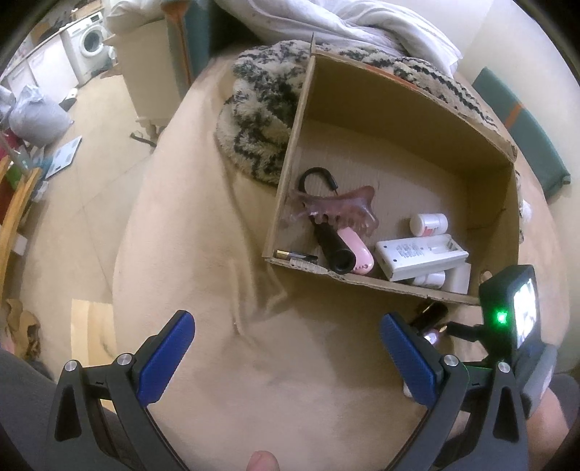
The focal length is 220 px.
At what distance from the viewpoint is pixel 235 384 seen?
171mm

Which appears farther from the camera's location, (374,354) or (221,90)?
(221,90)

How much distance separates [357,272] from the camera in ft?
0.692

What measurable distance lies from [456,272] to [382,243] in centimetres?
11.8

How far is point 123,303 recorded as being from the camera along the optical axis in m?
0.182

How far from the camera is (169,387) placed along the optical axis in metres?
0.159

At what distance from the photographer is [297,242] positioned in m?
0.229

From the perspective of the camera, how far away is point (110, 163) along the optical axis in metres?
0.759

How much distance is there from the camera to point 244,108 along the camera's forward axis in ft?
0.694

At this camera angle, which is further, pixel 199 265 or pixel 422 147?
pixel 422 147

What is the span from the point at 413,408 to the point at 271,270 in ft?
0.769

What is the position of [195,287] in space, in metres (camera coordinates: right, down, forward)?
(-0.088, 0.039, 0.199)

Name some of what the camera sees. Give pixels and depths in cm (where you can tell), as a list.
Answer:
- washing machine (90, 39)
- cardboard box (368, 282): 14.1 cm
- white duvet (347, 25)
- patterned fuzzy blanket (261, 123): 21.5 cm
- black tube (332, 249): 15.9 cm
- white charger (420, 255): 20.6 cm

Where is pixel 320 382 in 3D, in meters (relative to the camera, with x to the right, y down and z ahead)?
(0.031, 0.129, 0.183)

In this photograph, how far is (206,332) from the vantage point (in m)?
0.185

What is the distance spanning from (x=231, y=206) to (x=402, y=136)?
22.2 cm

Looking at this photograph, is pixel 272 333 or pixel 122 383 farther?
pixel 272 333

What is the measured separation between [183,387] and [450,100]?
24.45 inches
